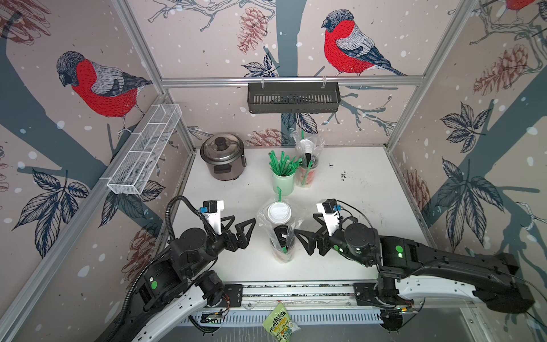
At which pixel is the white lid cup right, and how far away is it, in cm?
(308, 144), 99.6 cm
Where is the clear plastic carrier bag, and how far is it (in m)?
(309, 145), 0.992 m
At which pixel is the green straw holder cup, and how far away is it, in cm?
(286, 183), 92.4 cm
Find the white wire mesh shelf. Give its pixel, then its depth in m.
(162, 117), 0.931 m
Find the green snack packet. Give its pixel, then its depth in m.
(278, 321), 0.695 m
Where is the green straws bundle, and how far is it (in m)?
(284, 166), 0.980 m
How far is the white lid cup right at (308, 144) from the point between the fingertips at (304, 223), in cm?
45.5
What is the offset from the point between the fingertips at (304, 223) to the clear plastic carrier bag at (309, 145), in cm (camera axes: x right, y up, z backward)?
6.3, 27.3, -35.1
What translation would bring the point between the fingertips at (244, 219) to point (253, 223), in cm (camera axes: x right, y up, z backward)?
3.4, 0.0, 4.0
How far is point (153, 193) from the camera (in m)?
0.930
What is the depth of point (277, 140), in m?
1.252
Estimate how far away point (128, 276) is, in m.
0.769
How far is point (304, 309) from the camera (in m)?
0.728
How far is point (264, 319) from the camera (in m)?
0.710
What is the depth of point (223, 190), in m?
1.069
